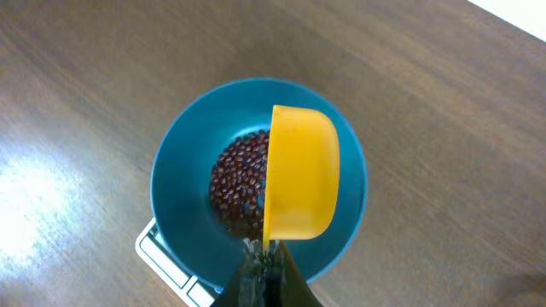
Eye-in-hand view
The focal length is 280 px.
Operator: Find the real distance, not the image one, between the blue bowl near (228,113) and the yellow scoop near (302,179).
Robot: 0.180 metres
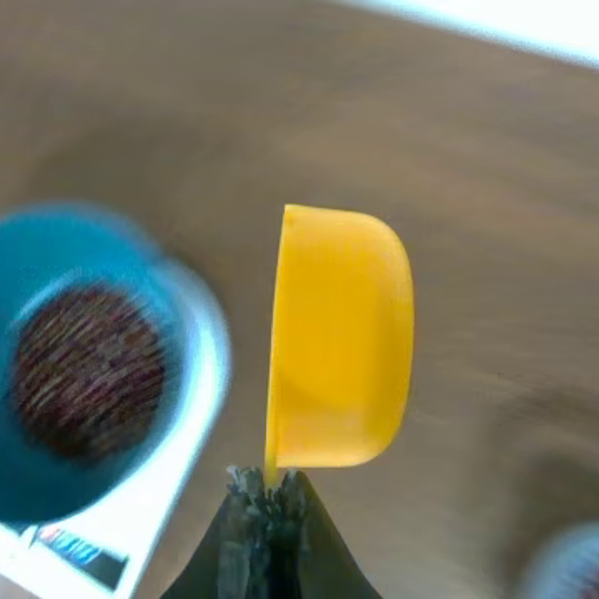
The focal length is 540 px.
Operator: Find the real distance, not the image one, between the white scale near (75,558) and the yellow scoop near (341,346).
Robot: 0.320 metres
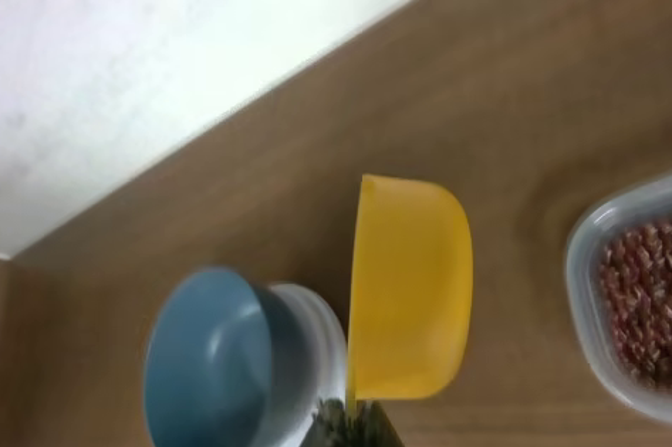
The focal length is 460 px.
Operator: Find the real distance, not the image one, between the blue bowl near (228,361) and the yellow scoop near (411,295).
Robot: 0.380 metres
